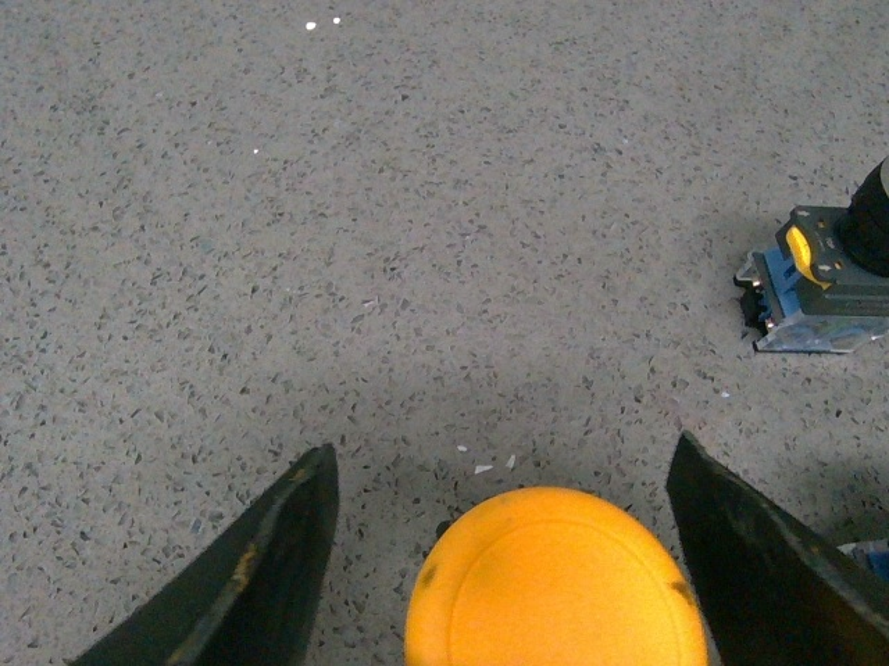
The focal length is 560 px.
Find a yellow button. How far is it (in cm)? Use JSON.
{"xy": [547, 576], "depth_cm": 7.2}
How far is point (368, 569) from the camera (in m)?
0.14
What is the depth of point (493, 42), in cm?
24.5
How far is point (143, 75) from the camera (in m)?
0.22
